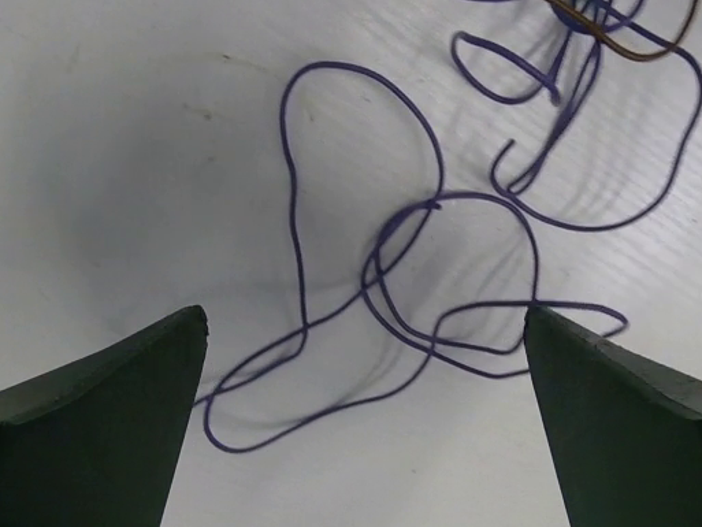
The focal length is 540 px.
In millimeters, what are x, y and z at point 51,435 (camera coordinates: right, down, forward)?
(-44, 25, 80)

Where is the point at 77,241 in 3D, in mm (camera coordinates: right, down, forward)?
(-81, -6, 161)

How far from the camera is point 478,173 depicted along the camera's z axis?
6.50 inches

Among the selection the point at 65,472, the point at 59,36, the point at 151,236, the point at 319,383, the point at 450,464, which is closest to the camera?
the point at 65,472

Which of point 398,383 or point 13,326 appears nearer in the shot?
point 13,326

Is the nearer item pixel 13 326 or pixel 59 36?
pixel 59 36

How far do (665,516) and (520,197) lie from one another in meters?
0.109

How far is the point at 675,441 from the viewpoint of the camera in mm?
76

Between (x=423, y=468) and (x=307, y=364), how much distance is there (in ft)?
0.229

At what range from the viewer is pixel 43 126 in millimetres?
146

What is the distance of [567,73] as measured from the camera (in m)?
0.155

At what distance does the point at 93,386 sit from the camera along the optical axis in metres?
0.092

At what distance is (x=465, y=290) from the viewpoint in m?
0.182

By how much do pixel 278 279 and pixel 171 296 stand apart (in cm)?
3.4

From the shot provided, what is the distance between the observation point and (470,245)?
0.175m

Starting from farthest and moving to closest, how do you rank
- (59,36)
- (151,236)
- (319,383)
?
(319,383) → (151,236) → (59,36)

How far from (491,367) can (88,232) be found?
0.143 metres

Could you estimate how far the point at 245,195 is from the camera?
0.525ft

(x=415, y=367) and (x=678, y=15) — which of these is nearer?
(x=678, y=15)

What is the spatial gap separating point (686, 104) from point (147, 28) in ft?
0.525

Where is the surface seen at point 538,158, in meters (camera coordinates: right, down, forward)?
(0.059, -0.033, 0.165)

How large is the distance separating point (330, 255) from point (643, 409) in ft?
0.344

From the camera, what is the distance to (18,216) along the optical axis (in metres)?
0.156
